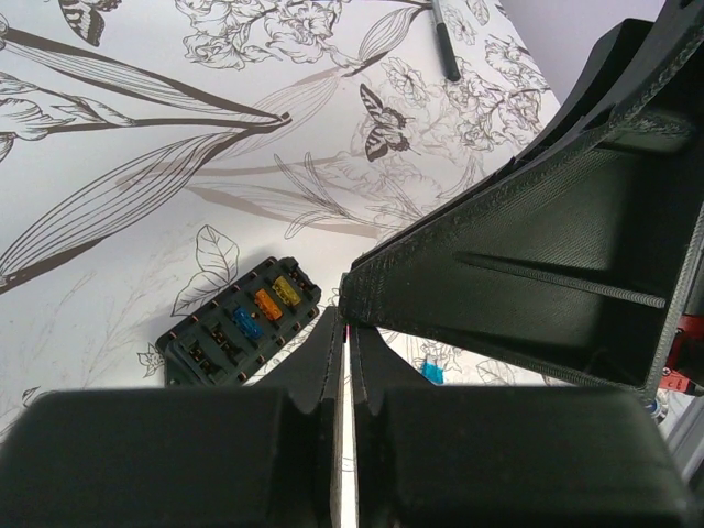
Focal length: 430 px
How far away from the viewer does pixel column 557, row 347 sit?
115 millimetres
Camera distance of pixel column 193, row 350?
231 millimetres
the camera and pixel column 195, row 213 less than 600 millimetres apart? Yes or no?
yes
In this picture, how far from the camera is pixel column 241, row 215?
305 millimetres
